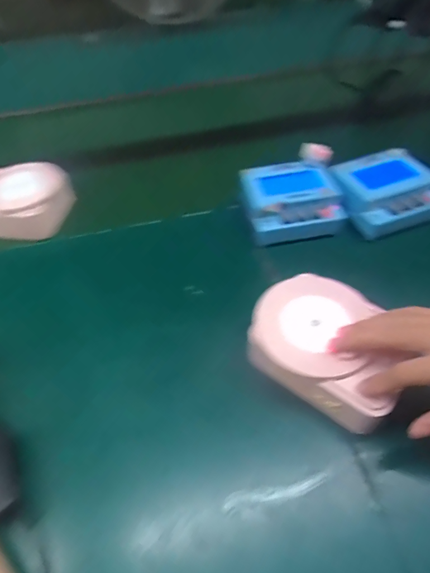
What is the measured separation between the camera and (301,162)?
48.3cm

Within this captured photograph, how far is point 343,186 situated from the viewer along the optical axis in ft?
1.478

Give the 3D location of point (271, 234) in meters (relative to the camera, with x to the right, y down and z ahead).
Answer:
(0.066, -0.060, 0.447)

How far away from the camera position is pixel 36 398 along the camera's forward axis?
1.922 ft

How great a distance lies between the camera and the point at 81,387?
1.937 feet

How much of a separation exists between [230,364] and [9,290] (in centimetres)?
34.2

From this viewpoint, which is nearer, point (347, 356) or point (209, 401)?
point (347, 356)

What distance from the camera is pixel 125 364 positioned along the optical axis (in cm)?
58.4

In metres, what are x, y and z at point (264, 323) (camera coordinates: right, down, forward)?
(0.043, 0.031, 0.328)

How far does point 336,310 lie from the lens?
0.342 metres

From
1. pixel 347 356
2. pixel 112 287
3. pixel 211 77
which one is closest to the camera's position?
pixel 347 356

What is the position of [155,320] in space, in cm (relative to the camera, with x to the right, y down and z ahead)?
(-8.6, 4.9, 55.6)

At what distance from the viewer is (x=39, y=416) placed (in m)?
0.586

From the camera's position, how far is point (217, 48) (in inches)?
47.73

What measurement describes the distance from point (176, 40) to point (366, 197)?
1.047 meters

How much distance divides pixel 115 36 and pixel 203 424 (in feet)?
3.544

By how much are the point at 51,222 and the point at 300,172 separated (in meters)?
0.333

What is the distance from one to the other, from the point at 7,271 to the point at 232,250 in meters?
0.333

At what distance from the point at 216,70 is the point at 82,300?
3.258ft

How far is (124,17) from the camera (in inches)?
39.87

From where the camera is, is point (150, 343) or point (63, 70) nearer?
point (150, 343)

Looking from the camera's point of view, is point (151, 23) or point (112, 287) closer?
point (112, 287)

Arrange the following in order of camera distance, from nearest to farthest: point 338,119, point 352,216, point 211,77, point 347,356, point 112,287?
point 347,356
point 352,216
point 112,287
point 338,119
point 211,77
